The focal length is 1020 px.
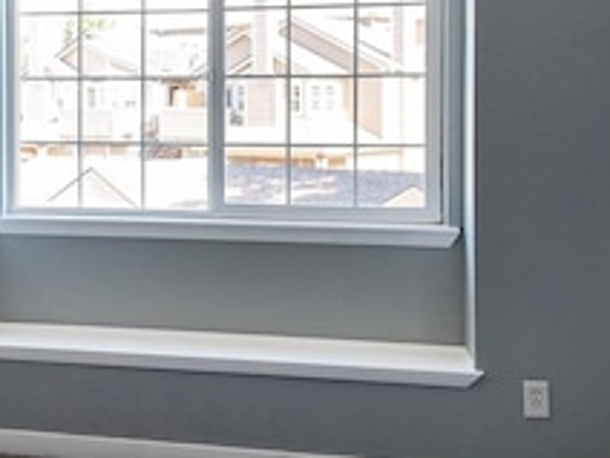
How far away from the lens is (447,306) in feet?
12.5

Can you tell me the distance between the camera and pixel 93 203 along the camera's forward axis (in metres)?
3.89

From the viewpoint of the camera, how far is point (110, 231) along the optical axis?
12.4 feet

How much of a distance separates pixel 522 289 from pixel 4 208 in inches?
73.4

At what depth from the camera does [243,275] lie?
3.80m

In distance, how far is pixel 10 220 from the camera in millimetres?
3774

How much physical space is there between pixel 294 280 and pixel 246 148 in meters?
0.51

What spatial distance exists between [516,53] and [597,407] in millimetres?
1148

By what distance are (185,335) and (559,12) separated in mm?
1682

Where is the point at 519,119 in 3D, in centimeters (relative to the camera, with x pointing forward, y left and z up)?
(346, -67, 36)

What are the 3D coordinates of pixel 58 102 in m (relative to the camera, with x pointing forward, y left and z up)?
(3.84, 0.95, 0.48)

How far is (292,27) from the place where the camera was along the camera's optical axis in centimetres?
377

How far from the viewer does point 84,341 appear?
3667mm

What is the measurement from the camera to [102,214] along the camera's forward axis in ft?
12.6

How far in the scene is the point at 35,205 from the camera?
3.88 meters

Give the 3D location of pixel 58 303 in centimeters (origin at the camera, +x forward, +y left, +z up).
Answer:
(385, 94, -29)

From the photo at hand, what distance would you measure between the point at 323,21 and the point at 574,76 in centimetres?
86

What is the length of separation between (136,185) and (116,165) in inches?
4.3
